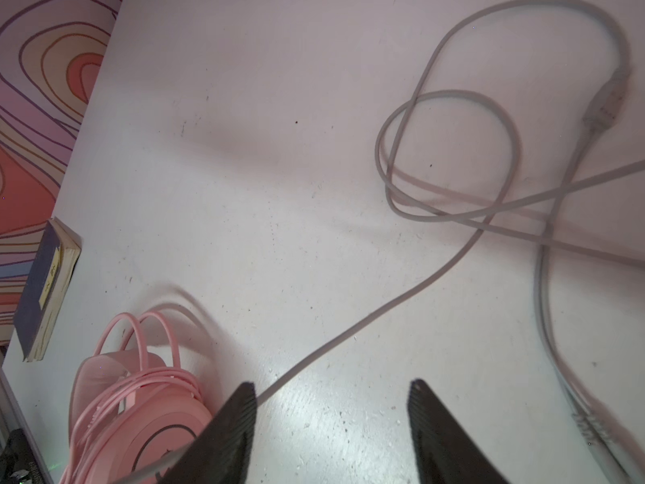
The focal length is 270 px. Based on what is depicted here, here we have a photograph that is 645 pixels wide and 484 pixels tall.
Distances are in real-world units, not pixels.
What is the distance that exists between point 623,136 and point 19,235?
86.5 cm

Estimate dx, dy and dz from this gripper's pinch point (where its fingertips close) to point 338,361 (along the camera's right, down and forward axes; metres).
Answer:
(0.010, 0.041, 0.126)

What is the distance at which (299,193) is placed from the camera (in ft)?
0.856

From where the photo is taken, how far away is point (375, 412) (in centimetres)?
20.0

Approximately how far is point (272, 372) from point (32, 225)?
2.065 ft

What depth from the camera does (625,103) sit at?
0.509ft

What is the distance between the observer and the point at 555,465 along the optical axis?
149 millimetres

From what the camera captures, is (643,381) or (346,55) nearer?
(643,381)

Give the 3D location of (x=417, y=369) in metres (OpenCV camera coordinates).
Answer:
(0.068, 0.085, 0.190)

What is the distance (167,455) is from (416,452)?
0.223 m

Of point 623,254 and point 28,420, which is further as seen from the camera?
point 28,420

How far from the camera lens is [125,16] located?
0.498 m

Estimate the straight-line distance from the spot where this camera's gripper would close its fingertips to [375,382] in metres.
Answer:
0.125

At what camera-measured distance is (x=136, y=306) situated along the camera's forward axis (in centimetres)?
36.0

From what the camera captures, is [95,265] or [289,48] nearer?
[289,48]

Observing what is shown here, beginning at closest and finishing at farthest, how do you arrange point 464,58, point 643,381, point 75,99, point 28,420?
1. point 643,381
2. point 464,58
3. point 28,420
4. point 75,99

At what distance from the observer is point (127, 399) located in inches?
9.15

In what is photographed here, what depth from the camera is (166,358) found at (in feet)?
1.044

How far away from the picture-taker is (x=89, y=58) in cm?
54.7

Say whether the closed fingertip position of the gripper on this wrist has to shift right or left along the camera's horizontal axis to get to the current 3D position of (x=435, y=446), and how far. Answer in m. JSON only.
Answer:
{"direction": "right", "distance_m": 0.028}

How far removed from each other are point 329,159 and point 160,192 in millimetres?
251

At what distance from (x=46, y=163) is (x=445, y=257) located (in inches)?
28.96

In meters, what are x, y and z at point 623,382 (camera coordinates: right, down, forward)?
(0.163, 0.071, 0.140)

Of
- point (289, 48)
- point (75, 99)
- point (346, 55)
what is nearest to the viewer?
point (346, 55)

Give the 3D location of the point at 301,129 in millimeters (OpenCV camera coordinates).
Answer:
(-21, -104, 270)

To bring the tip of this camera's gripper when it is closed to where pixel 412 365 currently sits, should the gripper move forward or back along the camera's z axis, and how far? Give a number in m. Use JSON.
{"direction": "forward", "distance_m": 0.098}

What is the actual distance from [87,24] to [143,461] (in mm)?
704
